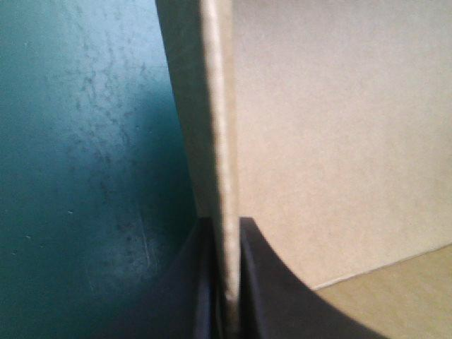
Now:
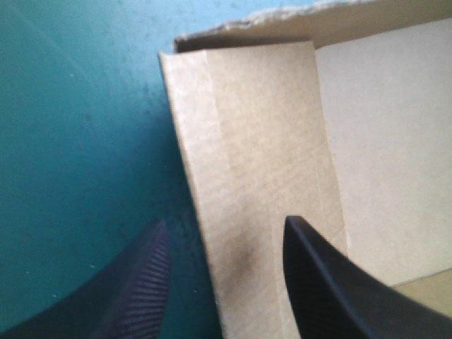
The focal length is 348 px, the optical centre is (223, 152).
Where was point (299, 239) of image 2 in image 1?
on the gripper
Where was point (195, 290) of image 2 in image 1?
[162, 250]
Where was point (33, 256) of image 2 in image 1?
[19, 198]
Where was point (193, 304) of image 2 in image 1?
[158, 263]
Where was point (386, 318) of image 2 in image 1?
on the gripper
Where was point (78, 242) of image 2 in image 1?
[64, 190]
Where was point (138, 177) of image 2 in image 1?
[128, 140]
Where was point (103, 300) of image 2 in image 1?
on the gripper
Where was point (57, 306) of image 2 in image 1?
on the gripper
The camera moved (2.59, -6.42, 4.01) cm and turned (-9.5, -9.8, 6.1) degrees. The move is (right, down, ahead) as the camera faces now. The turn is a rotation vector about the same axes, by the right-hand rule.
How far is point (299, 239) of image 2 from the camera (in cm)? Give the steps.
Same point in image 1: it moves with the camera, so can't triangulate
Estimated depth ≈ 9.9 cm
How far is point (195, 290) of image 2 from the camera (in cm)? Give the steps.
Same point in image 1: (162, 250)
Lens distortion: small
Corrected for the turn = (162, 250) rotated by (9.5, 9.8, -6.1) degrees = (230, 192)
Parallax in y = 192 - 290 = -98 px
Pixels from centre = 192 - 152 = 40 px
Depth = (focal length * move down - pixels from centre * move ahead) / parallax = (348 * (-6.42) - 40 * 4.01) / (-98) = (-2234.16 - 160.4) / (-98) = -2394.56 / (-98) = 24.4 cm
